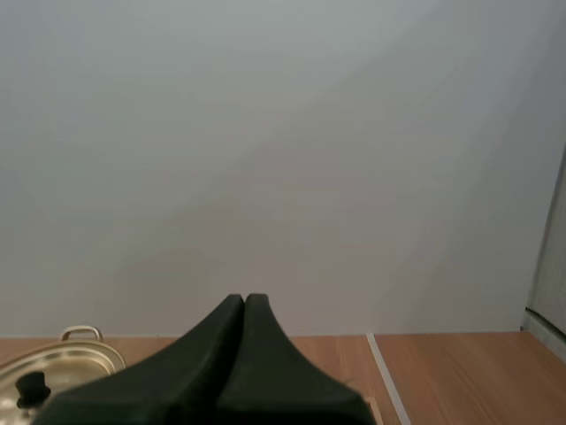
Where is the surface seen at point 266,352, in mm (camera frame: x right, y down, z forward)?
(-4, 29, 74)

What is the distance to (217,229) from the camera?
507mm

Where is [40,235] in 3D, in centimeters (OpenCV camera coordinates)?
(-36.4, 3.0, 50.3)

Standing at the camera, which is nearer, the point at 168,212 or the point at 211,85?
the point at 211,85

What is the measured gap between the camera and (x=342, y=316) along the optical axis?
1.830 feet

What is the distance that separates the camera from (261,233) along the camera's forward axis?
51.0 centimetres

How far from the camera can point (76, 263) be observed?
1.703 ft

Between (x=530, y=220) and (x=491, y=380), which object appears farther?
(x=530, y=220)

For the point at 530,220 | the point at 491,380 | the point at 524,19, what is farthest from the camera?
the point at 530,220

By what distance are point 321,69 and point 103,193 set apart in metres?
0.346

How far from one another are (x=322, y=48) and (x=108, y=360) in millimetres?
458

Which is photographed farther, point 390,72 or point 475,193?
point 475,193

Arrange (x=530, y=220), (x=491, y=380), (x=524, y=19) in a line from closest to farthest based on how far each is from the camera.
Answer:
(x=524, y=19) → (x=491, y=380) → (x=530, y=220)

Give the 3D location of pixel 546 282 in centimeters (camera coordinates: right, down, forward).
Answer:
(41.3, 10.4, 53.5)

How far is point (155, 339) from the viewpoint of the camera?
560 millimetres

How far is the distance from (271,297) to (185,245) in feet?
0.510

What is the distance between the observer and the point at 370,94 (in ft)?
1.483

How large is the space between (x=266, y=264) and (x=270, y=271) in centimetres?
1.3

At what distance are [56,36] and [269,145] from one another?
294 millimetres

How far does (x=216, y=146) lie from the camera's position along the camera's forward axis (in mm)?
468

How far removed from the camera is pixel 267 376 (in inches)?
2.42

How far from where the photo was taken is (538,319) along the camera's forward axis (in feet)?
1.812

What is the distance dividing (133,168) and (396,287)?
1.418 ft
